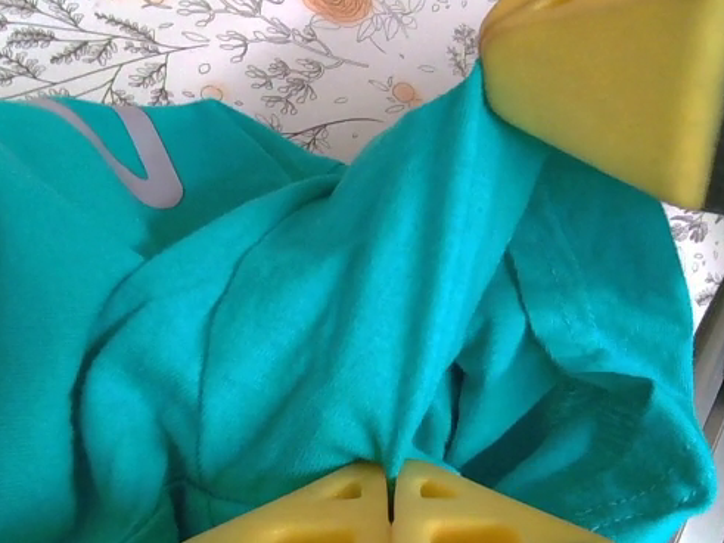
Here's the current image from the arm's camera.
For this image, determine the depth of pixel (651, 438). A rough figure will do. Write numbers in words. five inches
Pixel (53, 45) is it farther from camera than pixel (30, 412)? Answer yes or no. yes
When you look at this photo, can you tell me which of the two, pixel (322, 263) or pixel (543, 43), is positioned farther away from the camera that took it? pixel (322, 263)
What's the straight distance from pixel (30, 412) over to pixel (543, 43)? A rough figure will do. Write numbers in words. five inches
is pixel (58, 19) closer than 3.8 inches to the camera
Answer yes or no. no
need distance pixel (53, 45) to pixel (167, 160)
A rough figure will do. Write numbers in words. three inches
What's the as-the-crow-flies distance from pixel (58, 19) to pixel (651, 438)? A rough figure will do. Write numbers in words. ten inches
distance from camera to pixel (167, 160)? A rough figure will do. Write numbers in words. eight inches
